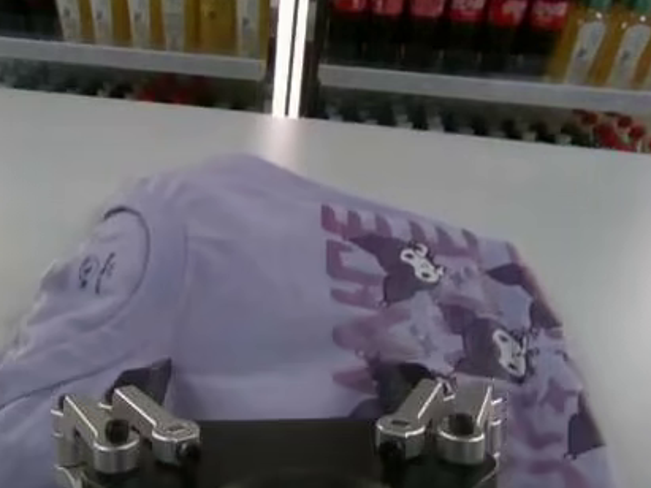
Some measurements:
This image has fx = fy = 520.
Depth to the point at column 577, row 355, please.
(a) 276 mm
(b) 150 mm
a
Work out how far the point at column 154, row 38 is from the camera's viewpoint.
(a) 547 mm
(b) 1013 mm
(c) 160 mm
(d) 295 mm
b
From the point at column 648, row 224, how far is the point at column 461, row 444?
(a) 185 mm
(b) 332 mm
b
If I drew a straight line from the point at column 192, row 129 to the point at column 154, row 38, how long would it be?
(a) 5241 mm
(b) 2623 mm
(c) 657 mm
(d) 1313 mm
c
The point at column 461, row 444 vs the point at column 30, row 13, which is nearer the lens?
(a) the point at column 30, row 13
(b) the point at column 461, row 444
b
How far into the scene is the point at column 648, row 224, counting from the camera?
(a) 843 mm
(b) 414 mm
b
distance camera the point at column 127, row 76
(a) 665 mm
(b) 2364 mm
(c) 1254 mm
c
